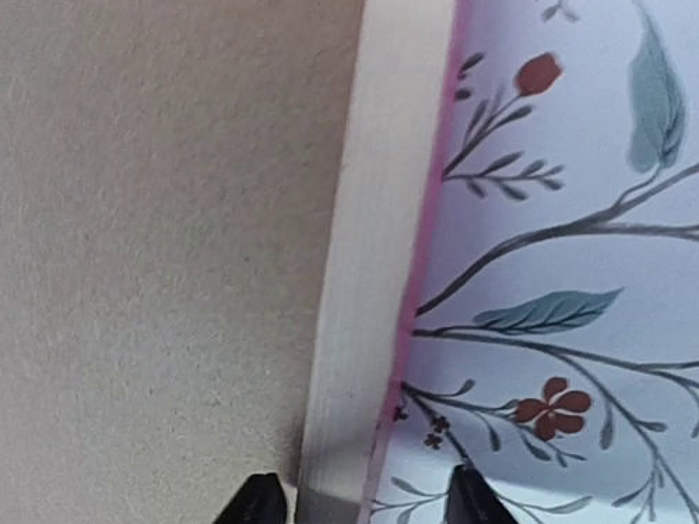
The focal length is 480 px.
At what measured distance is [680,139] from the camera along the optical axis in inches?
2.89

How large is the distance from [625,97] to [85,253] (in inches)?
4.92

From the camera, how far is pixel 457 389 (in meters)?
0.098

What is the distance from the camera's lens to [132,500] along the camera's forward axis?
12.5 cm

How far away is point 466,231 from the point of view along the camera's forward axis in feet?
0.298

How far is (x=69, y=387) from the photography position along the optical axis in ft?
0.394

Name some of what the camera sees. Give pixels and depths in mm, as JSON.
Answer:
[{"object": "backing", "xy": [116, 196], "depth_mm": 100}]

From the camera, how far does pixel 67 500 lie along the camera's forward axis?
14.0cm

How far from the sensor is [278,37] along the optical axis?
8.2 centimetres

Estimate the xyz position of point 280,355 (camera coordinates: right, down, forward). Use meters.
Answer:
(-0.014, 0.019, 0.095)

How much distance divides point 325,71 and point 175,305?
0.058 meters

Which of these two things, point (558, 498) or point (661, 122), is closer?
point (661, 122)

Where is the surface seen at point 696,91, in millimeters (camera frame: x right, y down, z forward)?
(66, -32, 70)

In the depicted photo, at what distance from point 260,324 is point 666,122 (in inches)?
3.51

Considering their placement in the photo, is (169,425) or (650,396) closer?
(650,396)

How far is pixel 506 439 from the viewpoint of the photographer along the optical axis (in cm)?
9.7

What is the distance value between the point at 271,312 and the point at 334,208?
2.5 cm

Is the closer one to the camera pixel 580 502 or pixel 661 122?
pixel 661 122
